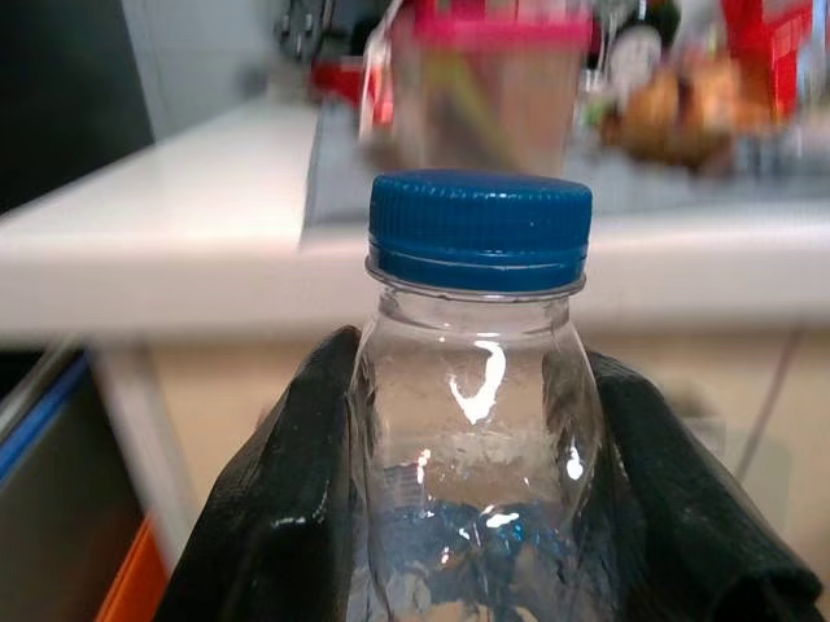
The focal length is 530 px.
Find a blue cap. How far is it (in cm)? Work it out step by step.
Location: (448, 230)
Endpoints: (370, 225), (586, 238)
Size in pixels = √((586 − 370)² + (238 − 225)²) = 216 px
Actual size ≈ 2.9 cm
Distance = focal length × actual size / size in pixels = 530 × 2.9 / 216 = 7.1 cm
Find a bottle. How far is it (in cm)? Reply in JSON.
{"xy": [488, 376], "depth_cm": 8.0}
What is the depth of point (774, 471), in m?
0.252
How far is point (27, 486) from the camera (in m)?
0.223
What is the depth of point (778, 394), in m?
0.227
